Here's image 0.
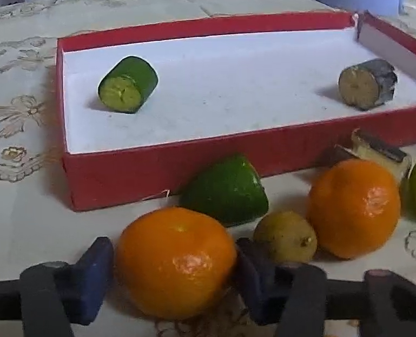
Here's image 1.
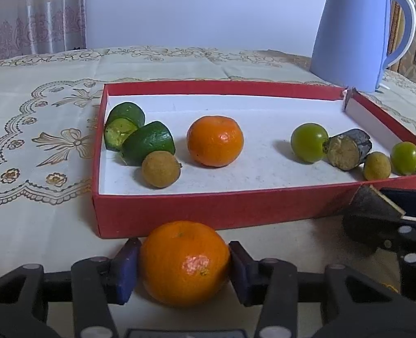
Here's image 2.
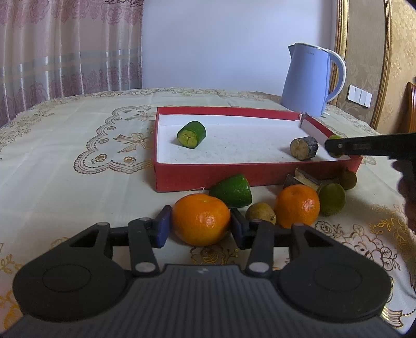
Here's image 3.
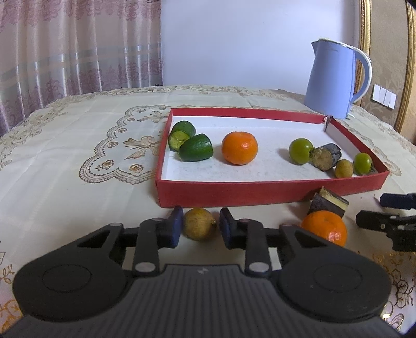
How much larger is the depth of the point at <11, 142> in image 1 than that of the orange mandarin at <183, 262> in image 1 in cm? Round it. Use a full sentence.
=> The difference in camera distance, the point at <11, 142> in image 1 minus the orange mandarin at <183, 262> in image 1, is 13 cm.
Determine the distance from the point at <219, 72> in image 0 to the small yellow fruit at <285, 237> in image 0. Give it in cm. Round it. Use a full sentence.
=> A string stretched from the point at <219, 72> in image 0 to the small yellow fruit at <285, 237> in image 0 would measure 20 cm.
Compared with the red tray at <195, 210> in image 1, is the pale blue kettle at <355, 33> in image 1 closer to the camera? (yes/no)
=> no
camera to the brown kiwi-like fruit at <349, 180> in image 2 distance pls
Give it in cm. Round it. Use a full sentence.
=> As far as I can tell, the brown kiwi-like fruit at <349, 180> in image 2 is 21 cm from the camera.
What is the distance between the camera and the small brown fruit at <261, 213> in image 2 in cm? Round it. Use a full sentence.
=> The small brown fruit at <261, 213> in image 2 sits 15 cm from the camera.
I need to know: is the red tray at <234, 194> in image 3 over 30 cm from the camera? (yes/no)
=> no
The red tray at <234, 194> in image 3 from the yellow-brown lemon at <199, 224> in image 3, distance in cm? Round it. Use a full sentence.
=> The 3D distance between the red tray at <234, 194> in image 3 and the yellow-brown lemon at <199, 224> in image 3 comes to 5 cm.
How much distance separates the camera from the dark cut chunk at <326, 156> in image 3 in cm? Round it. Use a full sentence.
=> The dark cut chunk at <326, 156> in image 3 sits 22 cm from the camera.
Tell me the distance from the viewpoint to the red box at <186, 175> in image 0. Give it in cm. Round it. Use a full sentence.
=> The scene depth at the red box at <186, 175> in image 0 is 20 cm.
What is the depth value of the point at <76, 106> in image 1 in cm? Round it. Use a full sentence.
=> The point at <76, 106> in image 1 appears at a camera distance of 33 cm.
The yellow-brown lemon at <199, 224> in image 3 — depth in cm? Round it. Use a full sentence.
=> The yellow-brown lemon at <199, 224> in image 3 is at a depth of 14 cm.
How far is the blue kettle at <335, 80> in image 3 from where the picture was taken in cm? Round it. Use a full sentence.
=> The distance between the lens and the blue kettle at <335, 80> in image 3 is 41 cm.
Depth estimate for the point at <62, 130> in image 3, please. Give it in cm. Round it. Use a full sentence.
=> The camera sees the point at <62, 130> in image 3 at a depth of 32 cm.
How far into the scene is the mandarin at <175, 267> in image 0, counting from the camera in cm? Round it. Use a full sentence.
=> Relative to the camera, the mandarin at <175, 267> in image 0 sits at a depth of 12 cm.
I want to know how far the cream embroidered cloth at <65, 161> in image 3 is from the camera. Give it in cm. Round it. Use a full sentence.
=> The cream embroidered cloth at <65, 161> in image 3 lies at roughly 23 cm from the camera.
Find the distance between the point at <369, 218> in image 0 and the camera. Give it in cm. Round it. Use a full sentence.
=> The camera sees the point at <369, 218> in image 0 at a depth of 16 cm.
